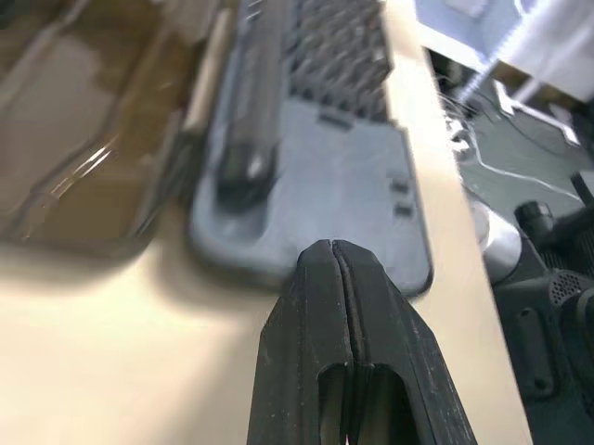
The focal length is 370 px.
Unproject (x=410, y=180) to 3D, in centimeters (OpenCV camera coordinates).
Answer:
(4.2, -1.8, 13.5)

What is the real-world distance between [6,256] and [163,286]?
0.114ft

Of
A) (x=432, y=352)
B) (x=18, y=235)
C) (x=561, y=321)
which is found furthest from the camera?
(x=561, y=321)

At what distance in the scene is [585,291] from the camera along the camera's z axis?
25.2cm

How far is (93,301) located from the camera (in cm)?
8.3

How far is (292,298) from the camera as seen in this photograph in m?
0.073

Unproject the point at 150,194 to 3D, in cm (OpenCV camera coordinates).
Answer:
(-3.9, -0.9, 9.6)

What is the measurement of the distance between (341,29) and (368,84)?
38 millimetres

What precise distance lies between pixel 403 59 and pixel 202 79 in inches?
5.56

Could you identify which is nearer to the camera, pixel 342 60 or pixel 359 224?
pixel 359 224

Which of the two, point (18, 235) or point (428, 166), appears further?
point (428, 166)

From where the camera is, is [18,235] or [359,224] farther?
[359,224]

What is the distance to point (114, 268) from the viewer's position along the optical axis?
8.8 centimetres

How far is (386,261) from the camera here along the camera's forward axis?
0.111m

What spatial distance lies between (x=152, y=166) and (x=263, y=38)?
0.071 metres

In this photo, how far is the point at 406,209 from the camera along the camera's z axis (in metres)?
0.126

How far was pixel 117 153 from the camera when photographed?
10.0cm

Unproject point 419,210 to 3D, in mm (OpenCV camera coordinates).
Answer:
(43, -6, 128)

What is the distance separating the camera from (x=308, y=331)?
6.2cm

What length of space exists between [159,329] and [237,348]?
0.019 metres

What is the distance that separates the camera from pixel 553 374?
226mm

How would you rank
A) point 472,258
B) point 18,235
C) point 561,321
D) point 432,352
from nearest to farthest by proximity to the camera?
point 432,352 < point 18,235 < point 472,258 < point 561,321

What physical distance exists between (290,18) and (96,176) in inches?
4.50
